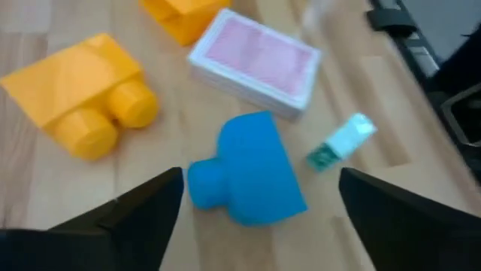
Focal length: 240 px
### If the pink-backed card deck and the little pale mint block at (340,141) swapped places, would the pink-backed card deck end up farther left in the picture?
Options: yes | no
no

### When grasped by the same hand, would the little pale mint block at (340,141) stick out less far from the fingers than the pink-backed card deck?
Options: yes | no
yes

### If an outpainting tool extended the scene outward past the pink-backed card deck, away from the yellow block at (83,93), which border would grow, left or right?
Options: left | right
right

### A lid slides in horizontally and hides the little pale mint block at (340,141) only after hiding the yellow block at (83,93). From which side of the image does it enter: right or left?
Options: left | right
left

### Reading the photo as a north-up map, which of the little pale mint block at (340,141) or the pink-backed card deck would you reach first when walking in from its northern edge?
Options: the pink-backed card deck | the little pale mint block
the pink-backed card deck

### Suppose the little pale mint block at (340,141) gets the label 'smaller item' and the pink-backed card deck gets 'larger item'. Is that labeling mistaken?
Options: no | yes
no

